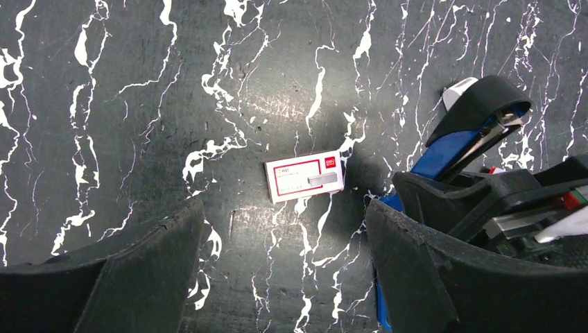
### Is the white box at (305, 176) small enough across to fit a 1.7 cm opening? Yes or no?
No.

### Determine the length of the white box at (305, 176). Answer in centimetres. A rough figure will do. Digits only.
7

